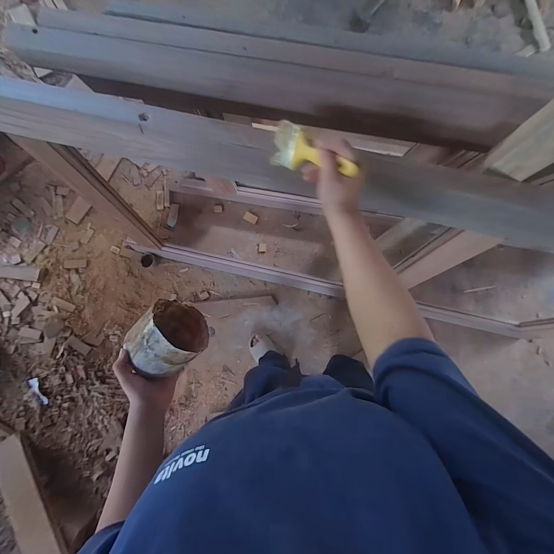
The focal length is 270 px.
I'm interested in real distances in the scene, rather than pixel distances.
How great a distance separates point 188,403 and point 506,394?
162.6 cm

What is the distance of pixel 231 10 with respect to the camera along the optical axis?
185.4 cm

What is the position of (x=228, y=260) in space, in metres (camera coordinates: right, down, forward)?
(-0.262, -0.091, 1.448)

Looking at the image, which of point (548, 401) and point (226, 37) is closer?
point (226, 37)

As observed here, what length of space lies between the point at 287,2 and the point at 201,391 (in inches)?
97.11

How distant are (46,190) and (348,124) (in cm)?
174.2

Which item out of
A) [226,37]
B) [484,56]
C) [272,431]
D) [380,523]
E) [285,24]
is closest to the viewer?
[380,523]

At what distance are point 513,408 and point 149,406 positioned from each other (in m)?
1.744

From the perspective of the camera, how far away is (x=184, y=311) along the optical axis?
53.8cm

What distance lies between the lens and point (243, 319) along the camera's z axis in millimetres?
1412

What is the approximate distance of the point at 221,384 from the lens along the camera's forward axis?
1373mm

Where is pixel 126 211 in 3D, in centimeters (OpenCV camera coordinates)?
(-58.7, -25.4, 104.6)

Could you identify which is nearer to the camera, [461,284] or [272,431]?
[272,431]

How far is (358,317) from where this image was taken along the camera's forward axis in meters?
0.371

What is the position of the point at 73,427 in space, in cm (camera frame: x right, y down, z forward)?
(-103.1, 76.2, 136.1)

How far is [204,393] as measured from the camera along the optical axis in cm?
136.5

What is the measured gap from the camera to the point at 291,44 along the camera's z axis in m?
0.546

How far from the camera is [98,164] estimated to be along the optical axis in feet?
5.106

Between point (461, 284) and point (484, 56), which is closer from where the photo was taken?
point (461, 284)

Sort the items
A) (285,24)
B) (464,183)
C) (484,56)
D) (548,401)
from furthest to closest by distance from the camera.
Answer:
(285,24) > (484,56) > (548,401) > (464,183)

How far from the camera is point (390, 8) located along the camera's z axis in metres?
1.705

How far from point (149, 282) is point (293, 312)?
78.4 centimetres

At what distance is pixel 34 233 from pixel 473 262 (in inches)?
93.90
